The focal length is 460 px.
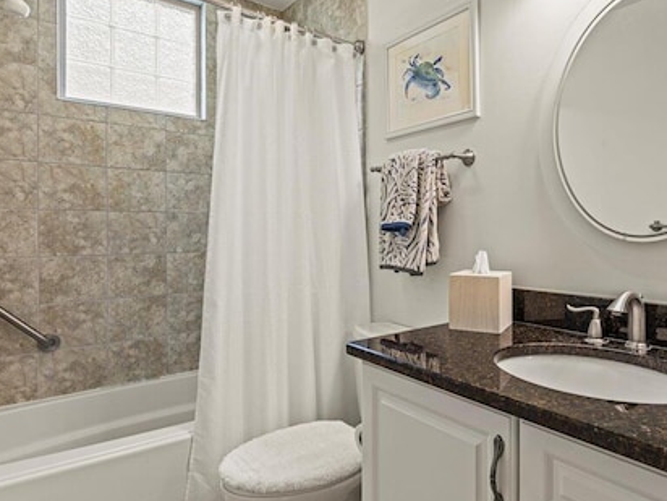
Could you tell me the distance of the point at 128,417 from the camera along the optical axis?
2.45m

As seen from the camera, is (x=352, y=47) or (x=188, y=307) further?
(x=188, y=307)

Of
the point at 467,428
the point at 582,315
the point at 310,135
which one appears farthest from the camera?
the point at 310,135

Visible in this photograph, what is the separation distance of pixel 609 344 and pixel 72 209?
7.55ft

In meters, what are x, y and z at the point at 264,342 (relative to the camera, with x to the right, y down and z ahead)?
(-0.26, 0.36, 1.87)

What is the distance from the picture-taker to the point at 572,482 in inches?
27.9

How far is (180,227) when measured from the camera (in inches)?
102

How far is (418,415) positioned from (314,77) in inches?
59.5

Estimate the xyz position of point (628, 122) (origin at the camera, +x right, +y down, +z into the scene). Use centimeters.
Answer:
(77, -33, 108)

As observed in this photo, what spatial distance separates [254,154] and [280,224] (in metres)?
0.29

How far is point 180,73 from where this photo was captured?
8.62 ft

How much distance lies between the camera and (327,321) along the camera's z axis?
200cm

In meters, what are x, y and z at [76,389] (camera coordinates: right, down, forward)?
(-1.18, 0.64, 2.36)

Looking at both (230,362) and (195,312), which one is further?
(195,312)

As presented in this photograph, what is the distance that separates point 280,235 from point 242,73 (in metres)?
0.65

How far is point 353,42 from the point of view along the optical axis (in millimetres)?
2128

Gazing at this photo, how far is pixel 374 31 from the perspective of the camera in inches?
79.5

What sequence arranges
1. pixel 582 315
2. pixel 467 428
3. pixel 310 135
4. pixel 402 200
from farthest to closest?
pixel 310 135, pixel 402 200, pixel 582 315, pixel 467 428

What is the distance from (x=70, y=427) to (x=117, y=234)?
0.90 metres

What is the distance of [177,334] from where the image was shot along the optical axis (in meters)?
2.60

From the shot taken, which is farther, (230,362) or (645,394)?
(230,362)

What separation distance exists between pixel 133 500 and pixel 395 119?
1.69m

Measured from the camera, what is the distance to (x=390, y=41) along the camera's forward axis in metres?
1.91
